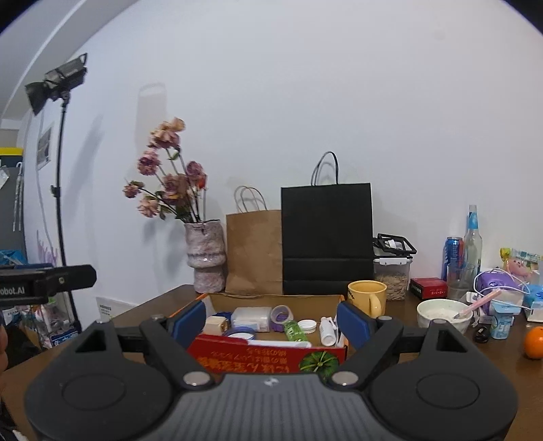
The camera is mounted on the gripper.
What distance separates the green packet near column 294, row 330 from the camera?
47.2 cm
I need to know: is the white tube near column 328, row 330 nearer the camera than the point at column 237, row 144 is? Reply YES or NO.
YES
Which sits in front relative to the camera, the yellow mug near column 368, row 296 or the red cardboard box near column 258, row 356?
the red cardboard box
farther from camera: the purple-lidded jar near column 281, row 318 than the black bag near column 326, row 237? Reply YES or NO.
NO
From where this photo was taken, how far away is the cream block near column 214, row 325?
51.0 cm
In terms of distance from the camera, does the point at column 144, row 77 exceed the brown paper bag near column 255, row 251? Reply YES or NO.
YES
